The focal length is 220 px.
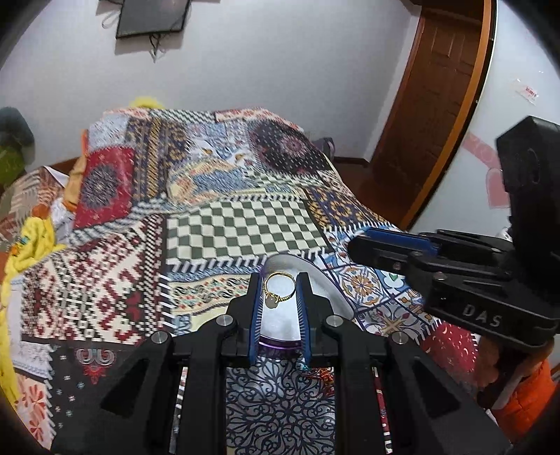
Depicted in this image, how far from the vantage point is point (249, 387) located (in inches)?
5.05

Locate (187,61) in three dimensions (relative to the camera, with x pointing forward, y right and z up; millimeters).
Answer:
(897, -553, 964)

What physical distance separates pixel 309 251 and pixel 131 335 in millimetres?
228

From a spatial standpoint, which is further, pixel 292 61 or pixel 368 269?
pixel 292 61

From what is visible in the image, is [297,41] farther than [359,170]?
No

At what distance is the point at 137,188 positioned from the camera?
1.330 feet

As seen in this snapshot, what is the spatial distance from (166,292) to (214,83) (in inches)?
52.94

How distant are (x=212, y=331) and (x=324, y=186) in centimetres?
57.4

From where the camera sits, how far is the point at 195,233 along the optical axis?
238mm

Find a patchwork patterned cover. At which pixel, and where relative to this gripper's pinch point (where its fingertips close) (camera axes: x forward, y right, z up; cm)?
(245, 228), offset (14.4, -4.6, 3.2)

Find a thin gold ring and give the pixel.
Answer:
(278, 289)

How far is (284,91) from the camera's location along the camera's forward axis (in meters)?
1.320

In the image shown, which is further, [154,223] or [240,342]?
[154,223]

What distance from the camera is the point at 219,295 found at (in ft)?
0.638

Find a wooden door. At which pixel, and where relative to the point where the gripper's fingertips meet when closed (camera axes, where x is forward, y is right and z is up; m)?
[438,105], offset (1.104, 1.322, 1.046)

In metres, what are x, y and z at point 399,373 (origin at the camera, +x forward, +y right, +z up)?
(0.049, 0.038, -0.048)

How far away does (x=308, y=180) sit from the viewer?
0.602m

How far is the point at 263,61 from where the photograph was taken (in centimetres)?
109.5

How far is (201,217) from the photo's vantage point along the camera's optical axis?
0.838ft

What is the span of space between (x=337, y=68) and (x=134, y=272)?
1797mm
